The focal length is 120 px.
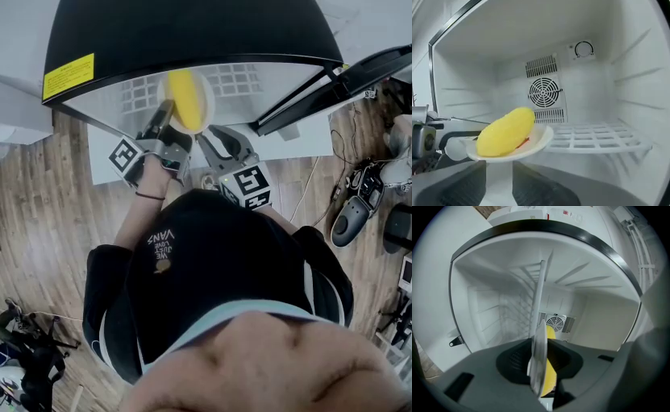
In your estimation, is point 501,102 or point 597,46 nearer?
point 597,46

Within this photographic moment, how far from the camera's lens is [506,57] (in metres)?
0.347

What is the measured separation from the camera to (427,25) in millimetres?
1233

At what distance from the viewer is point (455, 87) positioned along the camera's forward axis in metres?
0.231

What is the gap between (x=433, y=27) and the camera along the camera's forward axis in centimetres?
117.0

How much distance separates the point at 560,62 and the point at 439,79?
0.305 m

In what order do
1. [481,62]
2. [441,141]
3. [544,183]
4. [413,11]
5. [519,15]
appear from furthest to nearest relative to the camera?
[413,11] > [481,62] > [519,15] > [441,141] > [544,183]

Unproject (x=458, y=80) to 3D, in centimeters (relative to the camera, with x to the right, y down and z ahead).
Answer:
(-20.4, -5.9, 23.9)

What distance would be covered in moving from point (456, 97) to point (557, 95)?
0.261 m

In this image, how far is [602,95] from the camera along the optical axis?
294 mm

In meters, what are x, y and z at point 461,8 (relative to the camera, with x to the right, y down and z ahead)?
(-0.127, -0.174, 0.141)

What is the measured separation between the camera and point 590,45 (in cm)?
28.8

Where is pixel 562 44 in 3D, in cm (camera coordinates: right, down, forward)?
(6.3, -15.4, 30.6)

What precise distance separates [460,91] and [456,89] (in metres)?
0.012

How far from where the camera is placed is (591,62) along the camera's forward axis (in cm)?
29.4

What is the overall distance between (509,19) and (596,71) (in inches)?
9.09

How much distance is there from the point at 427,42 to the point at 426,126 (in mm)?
2387

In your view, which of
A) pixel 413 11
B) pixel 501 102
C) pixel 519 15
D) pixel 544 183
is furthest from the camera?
pixel 413 11

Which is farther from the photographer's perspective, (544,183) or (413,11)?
(413,11)

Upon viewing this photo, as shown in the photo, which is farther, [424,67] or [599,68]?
[424,67]

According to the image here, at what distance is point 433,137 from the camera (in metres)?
0.081

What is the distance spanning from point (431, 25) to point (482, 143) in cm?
246.9

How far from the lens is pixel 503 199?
0.233 meters
